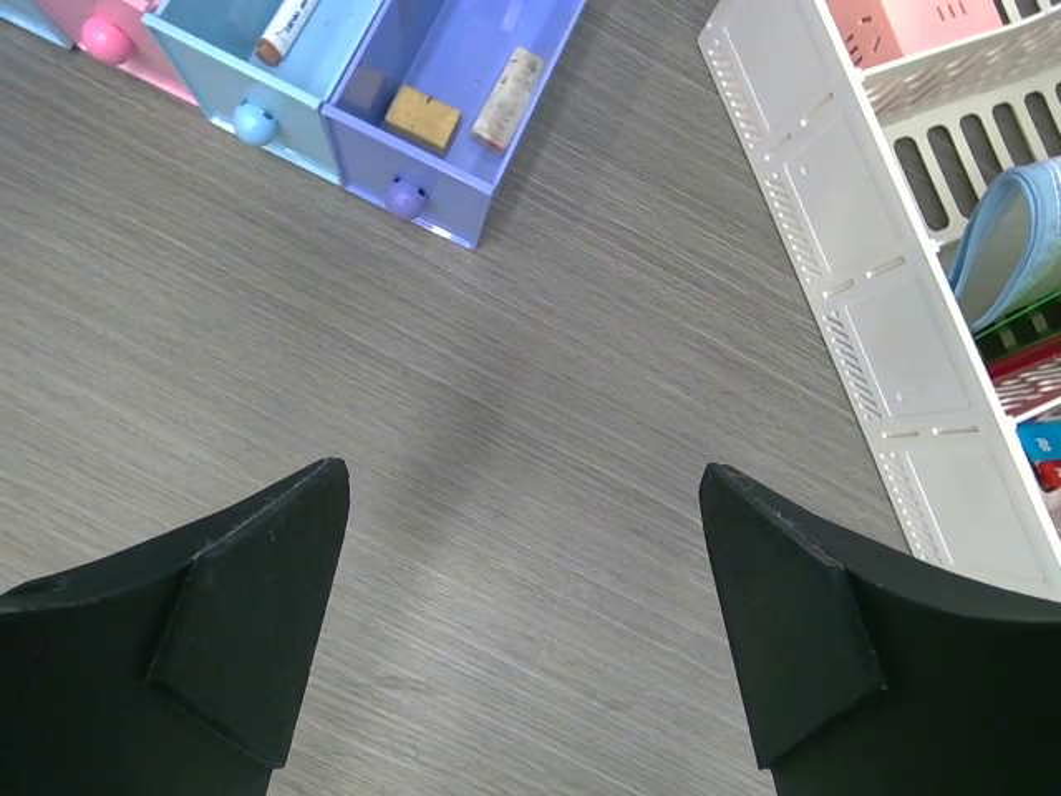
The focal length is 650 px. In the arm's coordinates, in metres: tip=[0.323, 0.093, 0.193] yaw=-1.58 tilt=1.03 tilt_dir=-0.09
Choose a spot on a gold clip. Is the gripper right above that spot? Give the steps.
Gold clip: pixel (423, 116)
Where the gripper would land: (479, 486)
Offset right in the image: about -0.034 m
Offset up in the image: about 0.181 m
Image right, in the arm's axes = (cos(yaw), sin(yaw)) = (cos(-1.58), sin(-1.58)) = (-0.009, -1.000)
Image up, in the arm's axes = (-sin(yaw), cos(yaw)) = (1.000, -0.009)
Move = offset right * image right + offset up * image up = -0.034 * (-0.009, -1.000) + 0.181 * (1.000, -0.009) = (0.181, 0.032) m
Target = tip + move = (0.323, 0.093) + (0.181, 0.032) = (0.504, 0.125) m
Length of the move = sqrt(0.181^2 + 0.032^2) = 0.184 m
Lined up (within 0.02 m)? 0.184 >= 0.02, so no
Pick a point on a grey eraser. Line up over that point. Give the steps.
Grey eraser: pixel (506, 75)
Where the gripper would land: (479, 486)
Offset right in the image: about 0.008 m
Offset up in the image: about 0.209 m
Image right, in the arm's axes = (cos(yaw), sin(yaw)) = (cos(-1.58), sin(-1.58)) = (-0.009, -1.000)
Image up, in the arm's axes = (-sin(yaw), cos(yaw)) = (1.000, -0.009)
Move = offset right * image right + offset up * image up = 0.008 * (-0.009, -1.000) + 0.209 * (1.000, -0.009) = (0.209, -0.010) m
Target = tip + move = (0.323, 0.093) + (0.209, -0.010) = (0.532, 0.083) m
Length of the move = sqrt(0.209^2 + (-0.010)^2) = 0.209 m
Lined up to begin with (within 0.02 m)? 0.209 >= 0.02, so no
